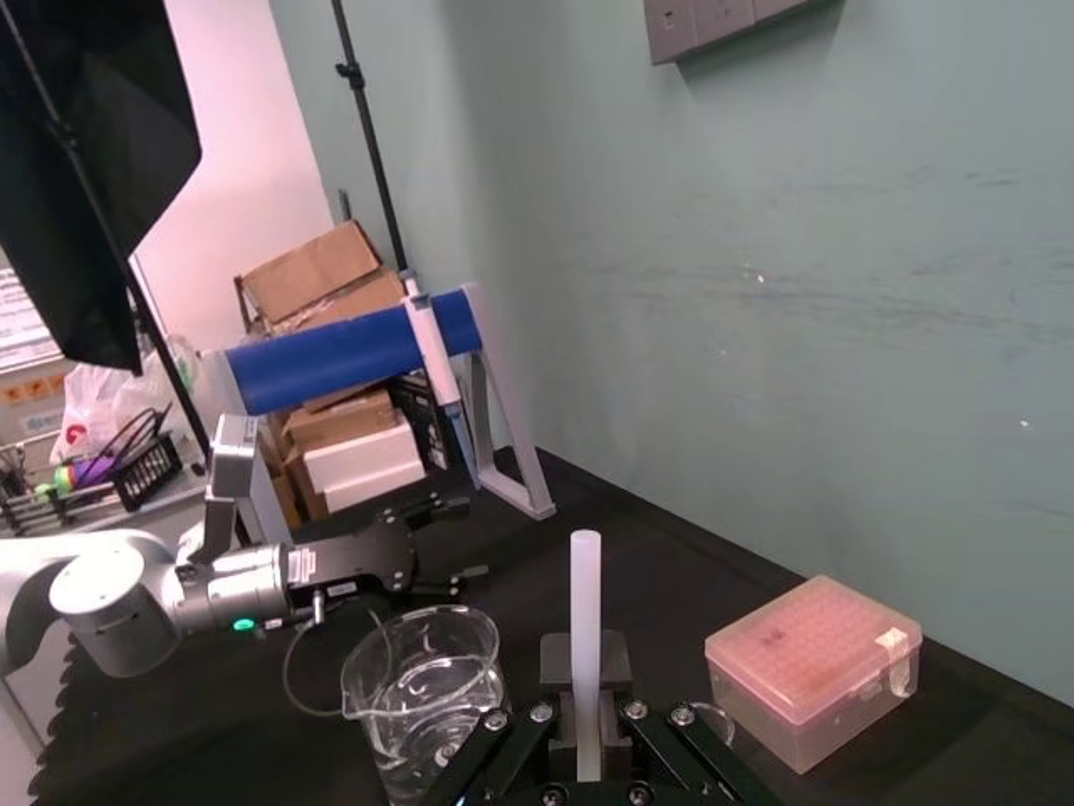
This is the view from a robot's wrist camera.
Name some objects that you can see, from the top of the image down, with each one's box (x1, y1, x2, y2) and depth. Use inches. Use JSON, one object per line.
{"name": "black softbox light", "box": [0, 0, 201, 371], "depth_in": 43.3}
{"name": "cardboard box", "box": [242, 222, 381, 326], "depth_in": 68.9}
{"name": "cardboard box", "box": [272, 269, 404, 332], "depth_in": 69.6}
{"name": "white plastic stand", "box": [463, 284, 555, 521], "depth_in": 29.3}
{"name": "blue roll", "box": [227, 290, 482, 415], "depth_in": 25.2}
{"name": "white plastic bag", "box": [50, 336, 205, 465], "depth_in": 53.2}
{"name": "white plastic stand", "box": [201, 351, 292, 544], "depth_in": 24.1}
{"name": "cardboard box", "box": [302, 381, 379, 413], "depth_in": 73.8}
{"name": "cardboard box", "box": [282, 390, 396, 452], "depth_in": 73.1}
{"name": "cardboard box", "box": [304, 420, 421, 492], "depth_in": 70.3}
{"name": "black plastic basket", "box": [111, 433, 181, 512], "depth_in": 50.9}
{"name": "cardboard box", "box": [285, 447, 329, 521], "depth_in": 73.9}
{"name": "cardboard box", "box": [324, 458, 425, 512], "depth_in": 70.4}
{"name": "clear glass beaker", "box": [341, 606, 505, 806], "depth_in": 16.2}

